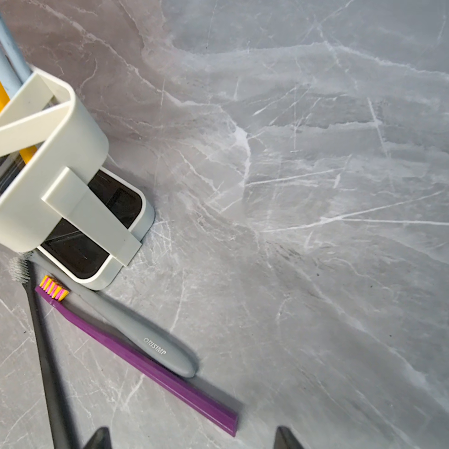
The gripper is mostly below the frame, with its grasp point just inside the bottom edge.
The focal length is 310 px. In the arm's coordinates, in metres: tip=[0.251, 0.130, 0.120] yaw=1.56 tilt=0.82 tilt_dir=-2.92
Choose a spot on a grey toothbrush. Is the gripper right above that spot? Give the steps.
Grey toothbrush: at (143, 332)
Where the gripper would land: (232, 413)
Offset right in the picture ≈ -0.062 m
Offset up in the picture ≈ 0.047 m
Picture right, in the arm's axes = (cos(yaw), sin(yaw)) = (cos(1.56), sin(1.56)) = (0.011, 1.000)
Picture up, in the arm's axes = (-sin(yaw), cos(yaw)) = (-1.000, 0.011)
Move = offset right · picture right + offset up · picture up = -0.062 · (0.011, 1.000) + 0.047 · (-1.000, 0.011) = (-0.048, -0.061) m
New position = tip + move = (0.251, 0.130) + (-0.048, -0.061) = (0.203, 0.069) m
Distance to move = √((-0.048)² + (-0.061)²) = 0.078 m
Lined up (within 0.02 m)? 0.078 ≥ 0.02, so no
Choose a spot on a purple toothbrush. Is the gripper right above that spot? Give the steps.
Purple toothbrush: at (143, 361)
Where the gripper would land: (232, 413)
Offset right in the picture ≈ -0.058 m
Offset up in the picture ≈ 0.028 m
Picture right, in the arm's axes = (cos(yaw), sin(yaw)) = (cos(1.56), sin(1.56)) = (0.011, 1.000)
Picture up, in the arm's axes = (-sin(yaw), cos(yaw)) = (-1.000, 0.011)
Move = offset right · picture right + offset up · picture up = -0.058 · (0.011, 1.000) + 0.028 · (-1.000, 0.011) = (-0.029, -0.058) m
New position = tip + move = (0.251, 0.130) + (-0.029, -0.058) = (0.222, 0.072) m
Distance to move = √((-0.029)² + (-0.058)²) = 0.065 m
Lined up (within 0.02 m)? 0.065 ≥ 0.02, so no
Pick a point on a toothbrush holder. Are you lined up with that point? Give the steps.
Toothbrush holder: at (67, 139)
Where the gripper would land: (232, 413)
Offset right in the picture ≈ -0.063 m
Offset up in the picture ≈ 0.119 m
Picture right, in the arm's axes = (cos(yaw), sin(yaw)) = (cos(1.56), sin(1.56)) = (0.011, 1.000)
Picture up, in the arm's axes = (-sin(yaw), cos(yaw)) = (-1.000, 0.011)
Move = offset right · picture right + offset up · picture up = -0.063 · (0.011, 1.000) + 0.119 · (-1.000, 0.011) = (-0.120, -0.062) m
New position = tip + move = (0.251, 0.130) + (-0.120, -0.062) = (0.131, 0.068) m
Distance to move = √((-0.120)² + (-0.062)²) = 0.135 m
Lined up (within 0.02 m)? 0.135 ≥ 0.02, so no
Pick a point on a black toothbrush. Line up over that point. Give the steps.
Black toothbrush: at (47, 371)
Where the gripper would land: (232, 413)
Offset right in the picture ≈ -0.135 m
Offset up in the picture ≈ 0.022 m
Picture right, in the arm's axes = (cos(yaw), sin(yaw)) = (cos(1.56), sin(1.56)) = (0.011, 1.000)
Picture up, in the arm's axes = (-sin(yaw), cos(yaw)) = (-1.000, 0.011)
Move = offset right · picture right + offset up · picture up = -0.135 · (0.011, 1.000) + 0.022 · (-1.000, 0.011) = (-0.023, -0.135) m
New position = tip + move = (0.251, 0.130) + (-0.023, -0.135) = (0.228, -0.005) m
Distance to move = √((-0.023)² + (-0.135)²) = 0.137 m
Lined up before moving (within 0.02 m)? 0.137 ≥ 0.02, so no
